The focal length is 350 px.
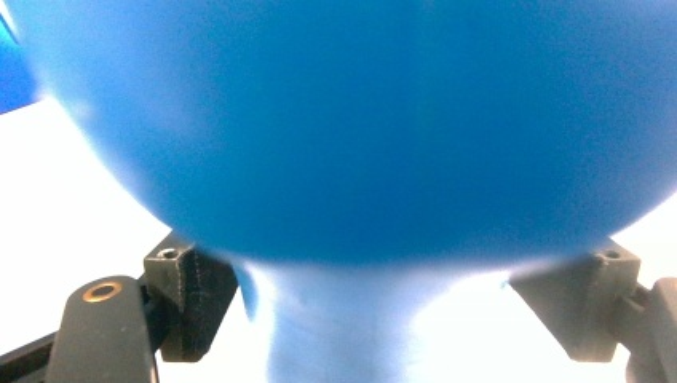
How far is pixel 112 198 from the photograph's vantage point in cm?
22.0

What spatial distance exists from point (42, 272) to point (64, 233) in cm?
2.6

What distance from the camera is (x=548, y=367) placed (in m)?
0.132

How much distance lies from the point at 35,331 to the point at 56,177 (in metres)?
0.121

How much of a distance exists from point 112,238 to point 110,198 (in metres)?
0.037

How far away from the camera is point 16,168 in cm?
24.5

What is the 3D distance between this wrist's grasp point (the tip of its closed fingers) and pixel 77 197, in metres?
0.209

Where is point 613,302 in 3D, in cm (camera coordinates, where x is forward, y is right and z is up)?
(6.7, 5.4, -2.2)

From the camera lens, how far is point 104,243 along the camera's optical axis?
0.636 feet

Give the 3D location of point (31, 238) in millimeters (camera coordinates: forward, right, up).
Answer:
(198, -176, -27)

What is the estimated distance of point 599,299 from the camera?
6.7cm

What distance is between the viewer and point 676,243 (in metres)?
0.183

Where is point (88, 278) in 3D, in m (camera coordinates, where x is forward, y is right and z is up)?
(0.177, -0.128, -0.045)

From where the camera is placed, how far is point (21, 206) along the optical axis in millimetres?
217

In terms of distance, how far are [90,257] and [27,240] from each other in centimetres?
4.5

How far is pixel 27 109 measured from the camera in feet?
1.004

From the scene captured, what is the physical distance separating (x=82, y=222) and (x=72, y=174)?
0.055 m

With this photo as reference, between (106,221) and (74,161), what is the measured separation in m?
0.078

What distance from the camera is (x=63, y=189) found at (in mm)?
228

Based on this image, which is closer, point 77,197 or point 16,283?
point 16,283

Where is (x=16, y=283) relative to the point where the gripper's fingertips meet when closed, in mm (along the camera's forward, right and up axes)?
(64, -173, -41)
